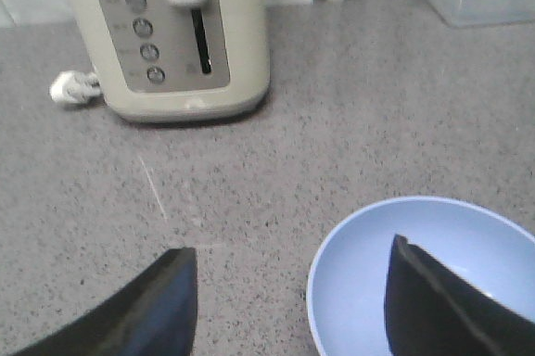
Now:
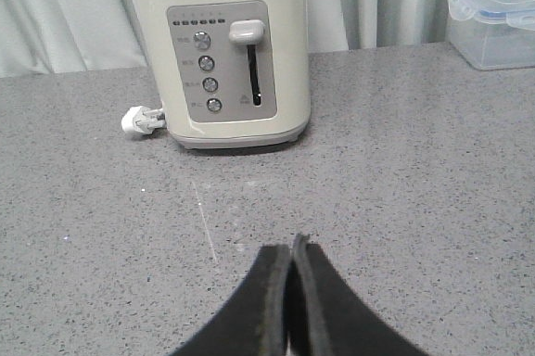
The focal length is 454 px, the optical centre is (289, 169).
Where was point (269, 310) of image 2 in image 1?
on the gripper
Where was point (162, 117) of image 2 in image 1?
[98, 84]
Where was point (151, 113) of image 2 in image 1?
[85, 79]
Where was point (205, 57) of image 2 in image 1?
[141, 21]
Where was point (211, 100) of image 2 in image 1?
[152, 69]
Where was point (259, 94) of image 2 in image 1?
[208, 62]
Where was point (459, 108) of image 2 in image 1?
[432, 71]
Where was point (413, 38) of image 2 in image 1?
out of view
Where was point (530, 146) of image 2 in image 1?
[507, 115]
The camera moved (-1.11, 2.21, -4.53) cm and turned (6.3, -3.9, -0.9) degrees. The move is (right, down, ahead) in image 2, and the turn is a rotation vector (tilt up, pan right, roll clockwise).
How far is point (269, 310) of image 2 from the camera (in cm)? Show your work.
Same point in image 1: it moves with the camera, so can't triangulate
Estimated depth: about 8.5 cm
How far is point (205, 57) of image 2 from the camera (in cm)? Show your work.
Same point in image 1: (141, 21)
Lens distortion: small
Without the rotation = (141, 21) rotated by (-6.3, 3.9, 0.9) degrees = (180, 75)
Shift in x = 180 - 205 = -25 px
Pixels from centre = 180 - 289 = -109 px
Depth = (focal length * move right - pixels from centre * move ahead) / shift = (454 * (-1.11) - (-109) * (-4.53)) / (-25) = (-503.94 - 493.77) / (-25) = -997.71 / (-25) = 39.9 cm
